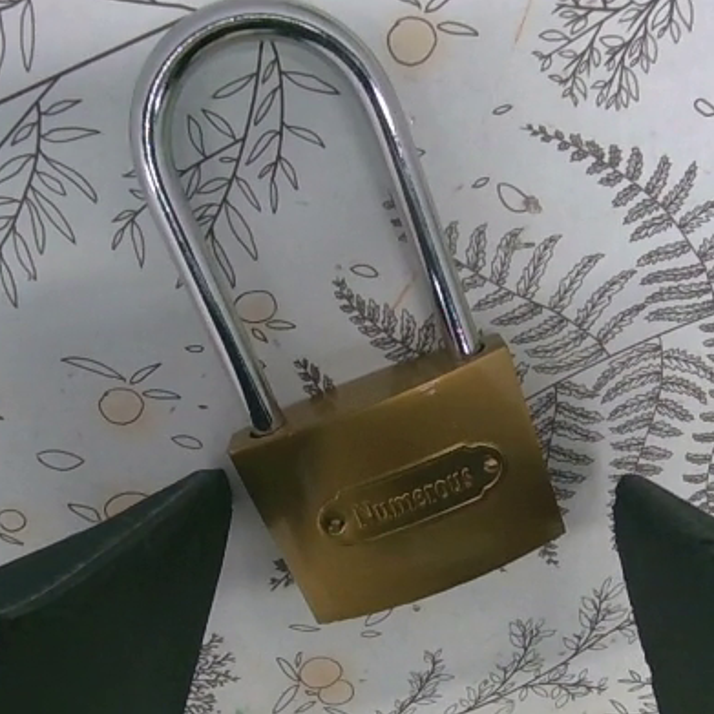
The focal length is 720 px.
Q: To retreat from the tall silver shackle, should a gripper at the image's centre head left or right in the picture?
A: right
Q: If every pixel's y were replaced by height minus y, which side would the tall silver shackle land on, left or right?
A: left
